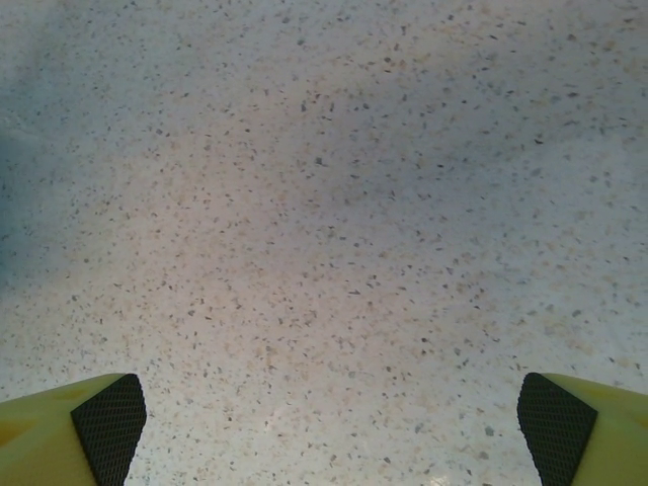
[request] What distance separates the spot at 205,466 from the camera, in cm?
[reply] Close to 21.2 centimeters.
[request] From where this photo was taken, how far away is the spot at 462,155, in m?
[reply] Estimated at 0.176 meters.
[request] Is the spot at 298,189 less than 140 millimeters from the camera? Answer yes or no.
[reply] No.
